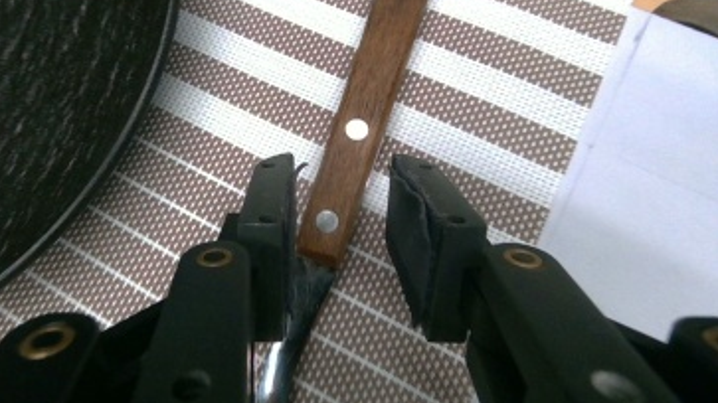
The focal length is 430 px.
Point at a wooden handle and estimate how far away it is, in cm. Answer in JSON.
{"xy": [374, 81], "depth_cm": 12.6}
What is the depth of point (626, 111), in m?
0.126
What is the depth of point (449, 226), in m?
0.073
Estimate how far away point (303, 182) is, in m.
0.128
